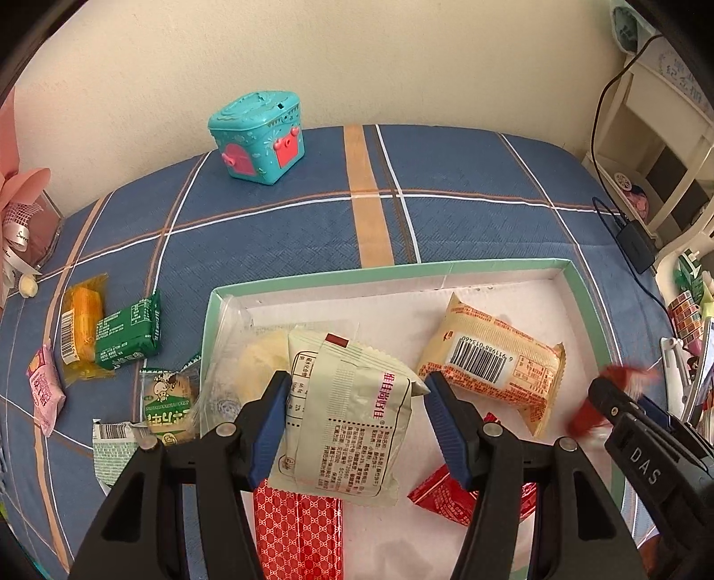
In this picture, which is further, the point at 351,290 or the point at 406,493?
the point at 351,290

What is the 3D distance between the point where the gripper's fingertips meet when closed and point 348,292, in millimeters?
76

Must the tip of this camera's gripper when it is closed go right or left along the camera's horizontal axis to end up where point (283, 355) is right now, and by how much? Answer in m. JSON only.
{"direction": "left", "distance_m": 0.036}

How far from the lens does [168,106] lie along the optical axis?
0.811ft

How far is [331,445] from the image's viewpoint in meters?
0.097

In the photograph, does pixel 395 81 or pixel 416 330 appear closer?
pixel 416 330

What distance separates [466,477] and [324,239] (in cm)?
19.7

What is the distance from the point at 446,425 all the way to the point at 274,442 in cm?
5.9

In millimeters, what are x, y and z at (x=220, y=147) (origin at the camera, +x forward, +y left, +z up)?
(228, 143, 167)

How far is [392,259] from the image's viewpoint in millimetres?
213

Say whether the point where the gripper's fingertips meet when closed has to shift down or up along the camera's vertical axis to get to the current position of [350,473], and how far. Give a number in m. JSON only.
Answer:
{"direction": "down", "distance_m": 0.032}

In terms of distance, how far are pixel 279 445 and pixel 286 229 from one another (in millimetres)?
184

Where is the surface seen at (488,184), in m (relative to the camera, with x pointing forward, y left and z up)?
(0.259, -0.149, 0.137)

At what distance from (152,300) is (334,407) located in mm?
191

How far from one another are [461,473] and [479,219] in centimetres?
23.0

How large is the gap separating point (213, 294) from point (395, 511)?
0.610 ft

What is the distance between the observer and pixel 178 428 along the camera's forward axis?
0.140m

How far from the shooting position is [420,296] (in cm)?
19.8

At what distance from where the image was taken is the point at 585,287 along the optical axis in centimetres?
17.1

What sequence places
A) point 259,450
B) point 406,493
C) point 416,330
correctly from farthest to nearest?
point 416,330 > point 406,493 > point 259,450

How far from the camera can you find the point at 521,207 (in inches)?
9.70

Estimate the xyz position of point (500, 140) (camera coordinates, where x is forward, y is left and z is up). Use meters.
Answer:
(0.314, -0.217, 0.249)

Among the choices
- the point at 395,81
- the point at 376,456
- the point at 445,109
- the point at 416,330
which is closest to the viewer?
the point at 376,456

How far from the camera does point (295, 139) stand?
0.821 ft

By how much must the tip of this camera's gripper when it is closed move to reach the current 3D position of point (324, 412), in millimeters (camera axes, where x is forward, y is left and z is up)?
(-31, 12, -6)

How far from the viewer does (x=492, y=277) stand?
0.197 m

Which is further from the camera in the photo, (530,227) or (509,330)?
(530,227)
